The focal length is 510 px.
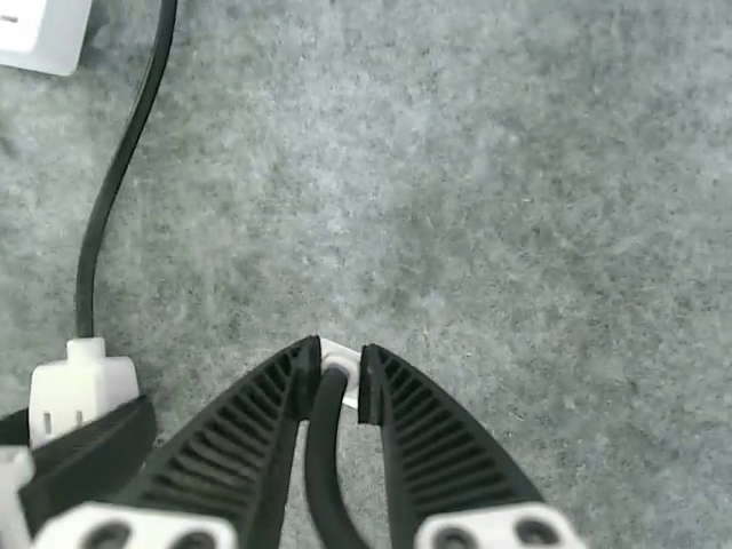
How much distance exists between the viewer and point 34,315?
18.2cm

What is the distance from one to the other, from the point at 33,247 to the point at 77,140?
0.04 m

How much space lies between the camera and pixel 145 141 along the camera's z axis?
7.06 inches

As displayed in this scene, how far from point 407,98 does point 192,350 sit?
0.12 metres

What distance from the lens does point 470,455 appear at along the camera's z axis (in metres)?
0.09

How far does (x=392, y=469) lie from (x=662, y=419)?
13.8 centimetres

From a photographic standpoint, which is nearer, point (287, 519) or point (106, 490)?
point (106, 490)

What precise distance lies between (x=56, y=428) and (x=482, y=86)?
7.13 inches

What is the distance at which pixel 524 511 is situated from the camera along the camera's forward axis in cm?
7.7

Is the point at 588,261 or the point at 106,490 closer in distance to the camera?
the point at 106,490

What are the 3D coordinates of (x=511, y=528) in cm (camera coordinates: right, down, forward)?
(1.9, 3.6, 7.4)

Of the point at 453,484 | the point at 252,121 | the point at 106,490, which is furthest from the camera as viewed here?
the point at 252,121

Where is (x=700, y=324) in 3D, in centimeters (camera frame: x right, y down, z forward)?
(11.5, 1.8, 18.4)

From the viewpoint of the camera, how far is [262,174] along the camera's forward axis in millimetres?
180

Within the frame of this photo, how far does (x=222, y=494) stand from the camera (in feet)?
0.27

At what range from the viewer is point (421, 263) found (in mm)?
182

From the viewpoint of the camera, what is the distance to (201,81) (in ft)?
0.59

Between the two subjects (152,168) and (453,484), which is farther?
(152,168)

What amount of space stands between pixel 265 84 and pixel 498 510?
15.4 centimetres

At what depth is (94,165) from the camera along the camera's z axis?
180 millimetres

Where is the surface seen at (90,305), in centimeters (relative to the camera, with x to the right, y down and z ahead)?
(-10.1, 1.1, 18.2)

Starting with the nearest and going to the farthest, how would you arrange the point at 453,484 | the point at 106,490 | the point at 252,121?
the point at 453,484 < the point at 106,490 < the point at 252,121

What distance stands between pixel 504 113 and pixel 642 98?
4.8cm
